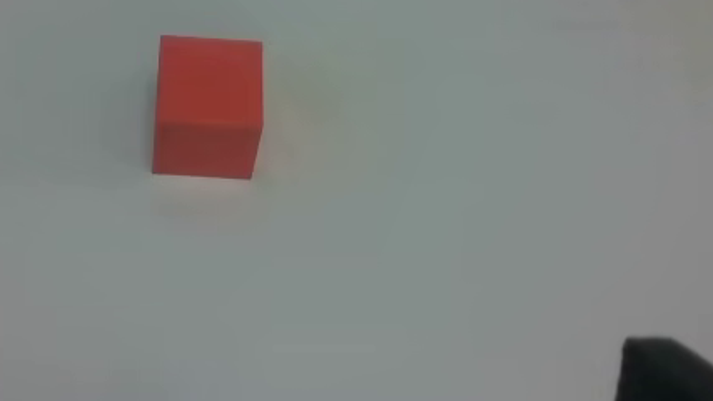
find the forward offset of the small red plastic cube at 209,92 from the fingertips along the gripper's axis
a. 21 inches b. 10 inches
b
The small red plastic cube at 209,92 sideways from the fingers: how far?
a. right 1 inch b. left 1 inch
b
